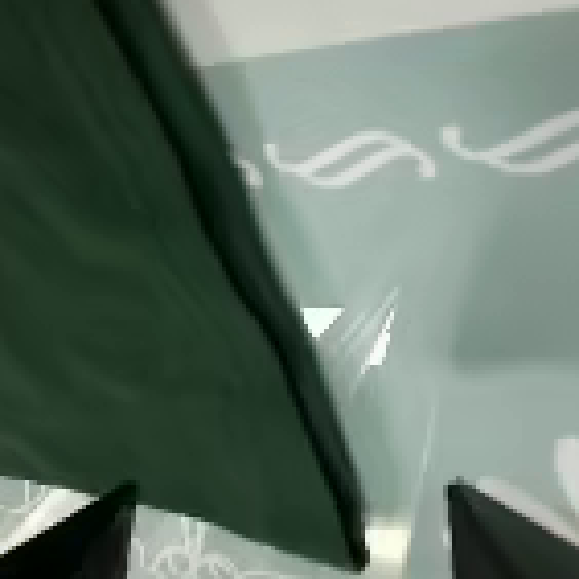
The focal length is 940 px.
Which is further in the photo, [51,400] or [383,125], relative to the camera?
[51,400]

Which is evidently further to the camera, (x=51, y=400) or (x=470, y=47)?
(x=51, y=400)

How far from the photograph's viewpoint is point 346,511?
0.220m

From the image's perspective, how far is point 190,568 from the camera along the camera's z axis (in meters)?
0.274

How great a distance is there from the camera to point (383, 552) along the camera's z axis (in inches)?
8.70

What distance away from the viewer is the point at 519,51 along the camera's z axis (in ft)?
0.458

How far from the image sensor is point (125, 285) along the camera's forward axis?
8.55 inches

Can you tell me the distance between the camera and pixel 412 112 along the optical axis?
154 millimetres

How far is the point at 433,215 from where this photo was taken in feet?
0.534

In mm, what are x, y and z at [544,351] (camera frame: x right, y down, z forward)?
(45, 11, 165)

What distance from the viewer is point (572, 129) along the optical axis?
5.57 inches

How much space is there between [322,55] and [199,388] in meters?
0.095

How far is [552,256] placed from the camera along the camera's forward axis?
0.155 metres

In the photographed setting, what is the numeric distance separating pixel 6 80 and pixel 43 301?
0.201 ft

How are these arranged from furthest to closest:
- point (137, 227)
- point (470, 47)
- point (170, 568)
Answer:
point (170, 568) > point (137, 227) > point (470, 47)

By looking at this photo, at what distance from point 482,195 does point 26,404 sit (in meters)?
0.166

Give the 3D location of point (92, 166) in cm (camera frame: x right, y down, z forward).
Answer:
(-4.2, -2.6, 20.0)

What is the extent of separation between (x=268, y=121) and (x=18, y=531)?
0.697 ft

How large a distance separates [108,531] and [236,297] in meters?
0.056

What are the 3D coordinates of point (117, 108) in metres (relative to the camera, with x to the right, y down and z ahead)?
(-0.034, -0.036, 0.187)

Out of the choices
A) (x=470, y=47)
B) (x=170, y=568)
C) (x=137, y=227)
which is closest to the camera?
(x=470, y=47)

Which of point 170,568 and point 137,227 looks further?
point 170,568

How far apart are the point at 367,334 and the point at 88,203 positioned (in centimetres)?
6.9
